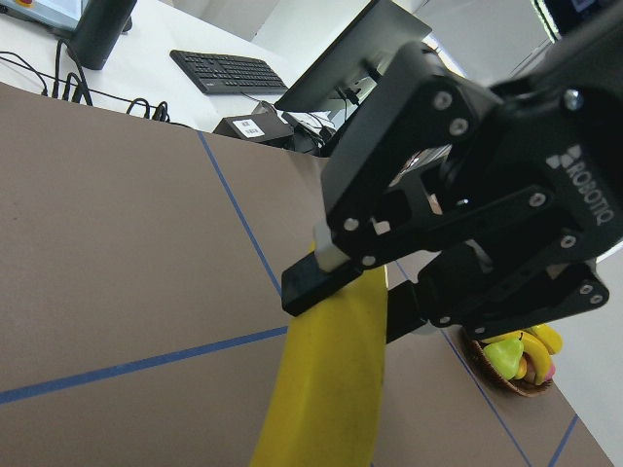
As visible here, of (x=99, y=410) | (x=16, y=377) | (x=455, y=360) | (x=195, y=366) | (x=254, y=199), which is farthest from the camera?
(x=455, y=360)

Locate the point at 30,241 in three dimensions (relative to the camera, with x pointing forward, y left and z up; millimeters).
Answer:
(463, 288, -7)

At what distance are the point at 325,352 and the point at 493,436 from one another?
77.9 cm

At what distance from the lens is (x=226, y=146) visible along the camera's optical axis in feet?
2.720

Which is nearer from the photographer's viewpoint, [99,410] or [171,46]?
[99,410]

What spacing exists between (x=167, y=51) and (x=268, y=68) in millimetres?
433

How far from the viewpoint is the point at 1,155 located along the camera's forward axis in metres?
0.503

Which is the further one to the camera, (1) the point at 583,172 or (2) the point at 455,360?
(2) the point at 455,360

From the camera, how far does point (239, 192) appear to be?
30.13 inches

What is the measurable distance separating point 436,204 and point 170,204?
522mm

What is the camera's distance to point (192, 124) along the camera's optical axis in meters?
1.004

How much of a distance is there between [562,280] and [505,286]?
0.097ft

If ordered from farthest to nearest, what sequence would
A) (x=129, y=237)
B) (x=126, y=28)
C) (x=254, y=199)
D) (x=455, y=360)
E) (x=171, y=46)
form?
1. (x=171, y=46)
2. (x=126, y=28)
3. (x=455, y=360)
4. (x=254, y=199)
5. (x=129, y=237)

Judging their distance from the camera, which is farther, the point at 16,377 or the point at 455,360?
the point at 455,360

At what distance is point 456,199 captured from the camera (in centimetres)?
16.1

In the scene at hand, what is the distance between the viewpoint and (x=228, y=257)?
64.6 centimetres

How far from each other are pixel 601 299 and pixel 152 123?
2.252ft

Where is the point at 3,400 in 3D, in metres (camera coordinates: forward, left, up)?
(0.361, 0.248, -0.133)

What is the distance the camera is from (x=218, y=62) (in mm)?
1275

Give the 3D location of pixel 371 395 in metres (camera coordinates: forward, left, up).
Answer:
(0.175, -0.023, -0.062)

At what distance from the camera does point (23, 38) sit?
806 millimetres

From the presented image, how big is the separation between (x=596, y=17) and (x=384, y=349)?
0.464 ft

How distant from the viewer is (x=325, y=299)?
0.189m
